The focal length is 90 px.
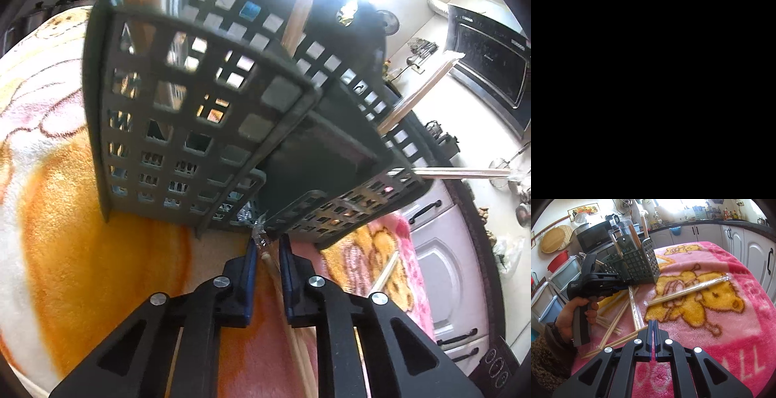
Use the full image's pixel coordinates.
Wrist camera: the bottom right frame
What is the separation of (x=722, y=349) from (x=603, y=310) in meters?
0.302

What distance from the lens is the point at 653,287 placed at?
25.1 cm

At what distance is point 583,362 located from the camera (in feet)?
0.440

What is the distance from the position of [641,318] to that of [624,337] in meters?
0.051

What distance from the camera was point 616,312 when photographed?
22.8cm

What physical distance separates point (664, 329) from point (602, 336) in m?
0.142

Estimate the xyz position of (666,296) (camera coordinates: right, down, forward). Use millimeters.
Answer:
(29, -7, 200)

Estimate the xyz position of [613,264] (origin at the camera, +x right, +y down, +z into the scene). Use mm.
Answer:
(-118, -106, 251)

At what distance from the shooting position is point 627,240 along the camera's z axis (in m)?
0.255

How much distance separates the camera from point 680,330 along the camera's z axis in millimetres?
138

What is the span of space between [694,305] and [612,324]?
0.175 m

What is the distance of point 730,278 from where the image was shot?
172mm

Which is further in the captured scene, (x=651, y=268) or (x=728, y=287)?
(x=651, y=268)

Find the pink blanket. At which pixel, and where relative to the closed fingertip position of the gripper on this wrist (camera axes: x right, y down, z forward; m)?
[722, 337], offset (0.100, 0.017, -0.029)

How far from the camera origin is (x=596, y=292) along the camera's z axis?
18.7 cm

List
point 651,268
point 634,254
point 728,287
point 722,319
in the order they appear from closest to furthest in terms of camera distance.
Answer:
point 722,319
point 728,287
point 634,254
point 651,268

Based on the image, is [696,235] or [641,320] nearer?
[641,320]

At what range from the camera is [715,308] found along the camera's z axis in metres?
0.140
